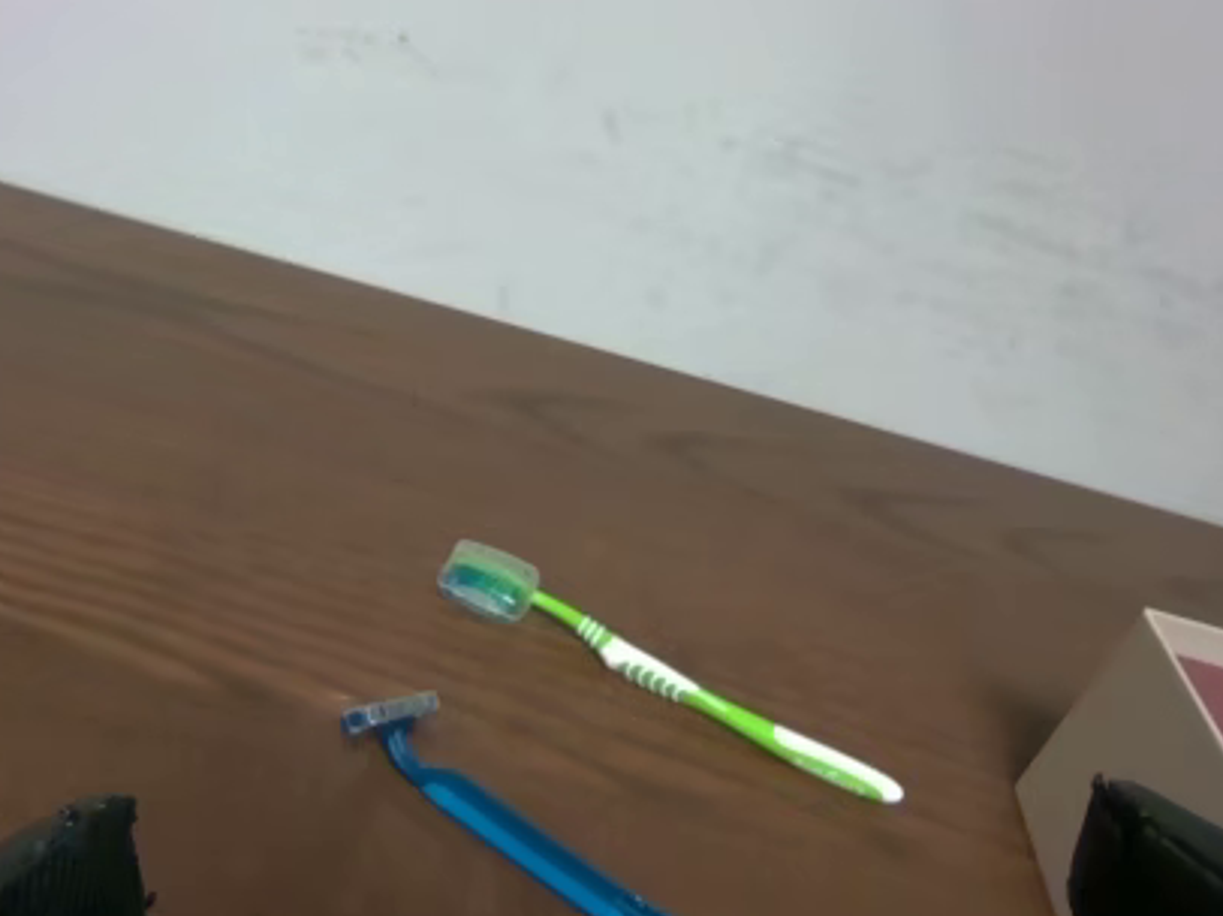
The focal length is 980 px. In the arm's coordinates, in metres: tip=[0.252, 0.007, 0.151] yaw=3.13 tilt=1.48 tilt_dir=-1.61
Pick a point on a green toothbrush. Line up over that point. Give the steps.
Green toothbrush: at (673, 682)
Going straight down, the gripper lands: below the picture
Gap right in the picture ≈ 0.080 m
Gap up in the picture ≈ 0.209 m
Picture right, in the arm's axes = (cos(yaw), sin(yaw)) = (cos(3.13), sin(3.13)) = (-1.000, 0.012)
Picture up, in the arm's axes = (-sin(yaw), cos(yaw)) = (-0.012, -1.000)
Move = gap right × picture right + gap up × picture up = 0.080 × (-1.000, 0.012) + 0.209 × (-0.012, -1.000) = (-0.083, -0.208) m
New position = tip + move = (0.252, 0.007) + (-0.083, -0.208) = (0.169, -0.201) m
Length of the move = √((-0.083)² + (-0.208)²) = 0.224 m
Already lined up (within 0.02 m)? 0.224 ≥ 0.02, so no
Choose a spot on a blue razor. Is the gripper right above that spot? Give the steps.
Blue razor: at (525, 836)
Going straight down, the gripper lands: below the picture
Gap right in the picture ≈ 0.029 m
Gap up in the picture ≈ 0.129 m
Picture right, in the arm's axes = (cos(yaw), sin(yaw)) = (cos(3.13), sin(3.13)) = (-1.000, 0.012)
Picture up, in the arm's axes = (-sin(yaw), cos(yaw)) = (-0.012, -1.000)
Move = gap right × picture right + gap up × picture up = 0.029 × (-1.000, 0.012) + 0.129 × (-0.012, -1.000) = (-0.031, -0.129) m
New position = tip + move = (0.252, 0.007) + (-0.031, -0.129) = (0.221, -0.122) m
Length of the move = √((-0.031)² + (-0.129)²) = 0.133 m
Lined up (within 0.02 m)? 0.133 ≥ 0.02, so no
